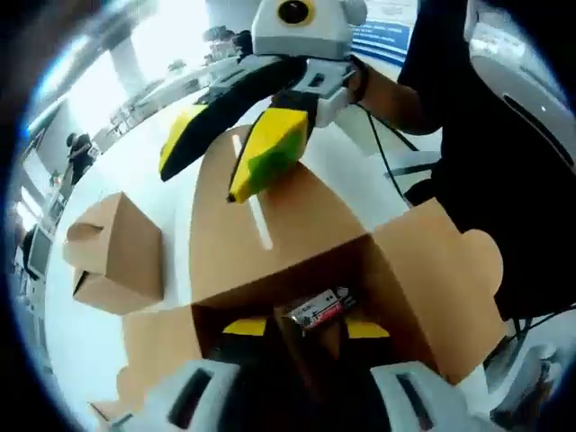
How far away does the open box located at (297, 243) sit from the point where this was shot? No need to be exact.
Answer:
The camera is 9 centimetres from the open box located at (297, 243).
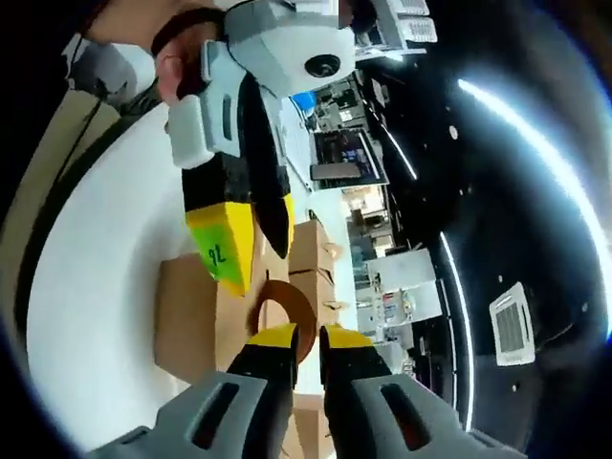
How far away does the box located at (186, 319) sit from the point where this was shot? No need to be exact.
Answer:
The camera is 11 centimetres from the box located at (186, 319).
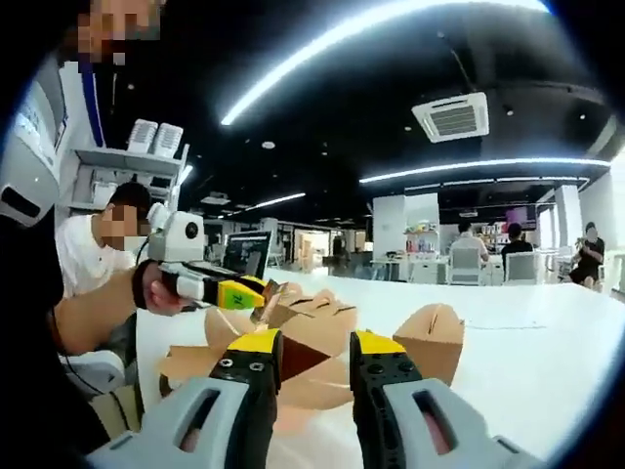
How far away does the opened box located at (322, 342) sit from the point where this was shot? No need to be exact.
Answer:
The camera is 22 centimetres from the opened box located at (322, 342).
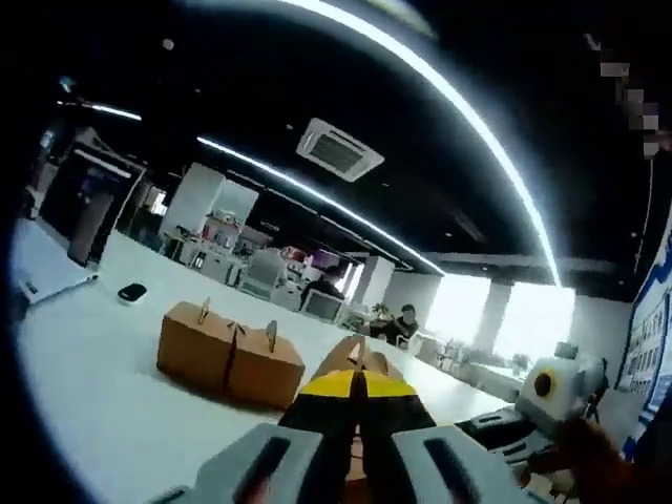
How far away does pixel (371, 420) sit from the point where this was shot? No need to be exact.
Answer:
The camera is 6 centimetres from pixel (371, 420).
